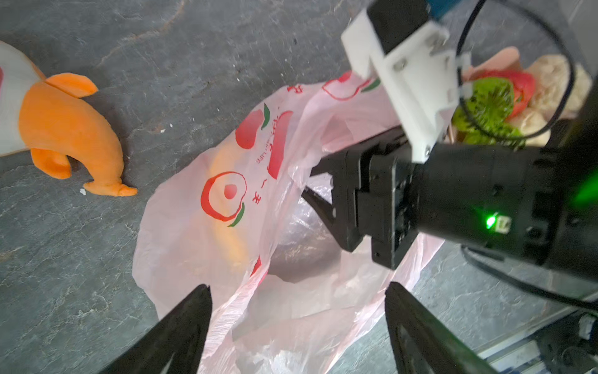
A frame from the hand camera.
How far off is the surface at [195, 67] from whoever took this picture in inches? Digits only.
13.3
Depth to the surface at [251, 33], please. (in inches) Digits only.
14.1
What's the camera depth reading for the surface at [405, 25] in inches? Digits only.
4.4
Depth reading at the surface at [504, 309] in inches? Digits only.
13.2
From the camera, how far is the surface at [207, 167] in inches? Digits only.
11.1
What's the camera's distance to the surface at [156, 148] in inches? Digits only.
12.3
